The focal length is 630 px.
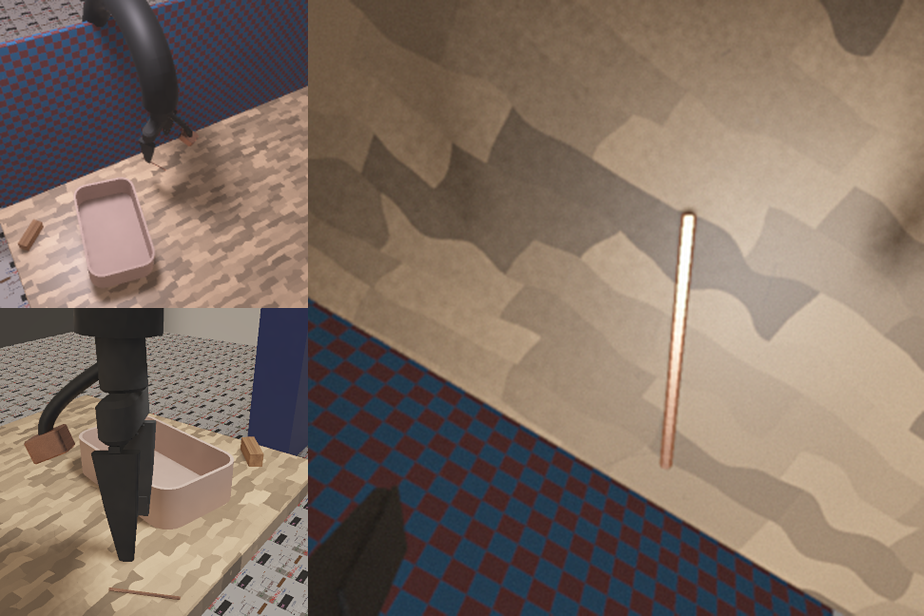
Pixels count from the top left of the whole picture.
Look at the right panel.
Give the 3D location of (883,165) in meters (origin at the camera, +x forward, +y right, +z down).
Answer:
(0.150, 0.063, -0.034)

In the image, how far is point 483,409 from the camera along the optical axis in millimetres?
687

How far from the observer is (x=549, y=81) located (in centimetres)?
15.4

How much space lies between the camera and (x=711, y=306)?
171 mm

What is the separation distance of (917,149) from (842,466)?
3.55 inches

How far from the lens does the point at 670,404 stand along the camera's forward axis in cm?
18.1

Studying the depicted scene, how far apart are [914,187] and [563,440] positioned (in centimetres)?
12.0

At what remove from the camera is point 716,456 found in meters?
0.189

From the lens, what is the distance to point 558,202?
0.166 metres

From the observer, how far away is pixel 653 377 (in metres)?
0.182

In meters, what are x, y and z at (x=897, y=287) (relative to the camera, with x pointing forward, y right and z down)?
(0.161, 0.071, -0.005)

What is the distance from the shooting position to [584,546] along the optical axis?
0.609 meters

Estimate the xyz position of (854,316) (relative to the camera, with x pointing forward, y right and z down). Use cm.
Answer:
(16.5, 6.2, 0.2)

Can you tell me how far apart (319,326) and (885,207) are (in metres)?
0.628

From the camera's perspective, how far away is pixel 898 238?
0.156 m
